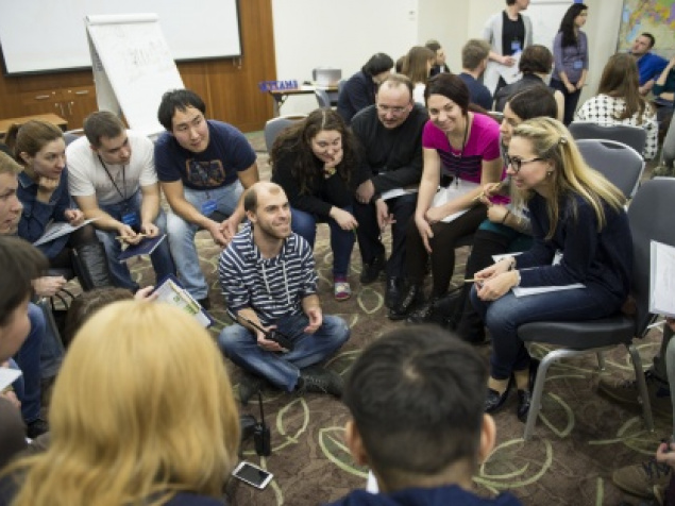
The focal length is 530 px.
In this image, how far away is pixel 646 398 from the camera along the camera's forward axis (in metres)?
1.95

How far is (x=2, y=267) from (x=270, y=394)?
1417 millimetres

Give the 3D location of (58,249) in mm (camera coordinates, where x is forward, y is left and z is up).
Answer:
(2412, 1293, 17)

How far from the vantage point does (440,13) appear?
277 inches

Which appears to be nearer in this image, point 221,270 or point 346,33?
point 221,270

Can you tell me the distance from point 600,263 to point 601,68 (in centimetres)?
624

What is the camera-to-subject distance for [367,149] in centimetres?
303

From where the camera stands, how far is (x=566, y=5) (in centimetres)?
661

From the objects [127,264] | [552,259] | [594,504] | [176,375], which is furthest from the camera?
[127,264]

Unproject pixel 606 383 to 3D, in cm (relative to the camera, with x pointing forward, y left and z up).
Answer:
(218, -110, -53)

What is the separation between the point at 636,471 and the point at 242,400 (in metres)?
1.44

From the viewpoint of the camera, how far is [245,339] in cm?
219

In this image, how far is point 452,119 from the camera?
2.55 metres

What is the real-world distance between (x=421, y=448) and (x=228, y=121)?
6.63m

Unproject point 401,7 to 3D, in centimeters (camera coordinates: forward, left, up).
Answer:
(698, -84, 325)

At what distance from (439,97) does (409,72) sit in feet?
6.34

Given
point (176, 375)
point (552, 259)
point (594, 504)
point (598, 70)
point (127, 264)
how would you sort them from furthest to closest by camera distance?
point (598, 70) → point (127, 264) → point (552, 259) → point (594, 504) → point (176, 375)

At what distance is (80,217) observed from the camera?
2.54 metres

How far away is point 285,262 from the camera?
7.31 ft

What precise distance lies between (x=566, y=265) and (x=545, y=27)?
6.01 m

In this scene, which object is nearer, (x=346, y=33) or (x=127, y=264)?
(x=127, y=264)

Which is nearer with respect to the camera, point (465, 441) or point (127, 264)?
point (465, 441)

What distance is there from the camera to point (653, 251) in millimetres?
1663
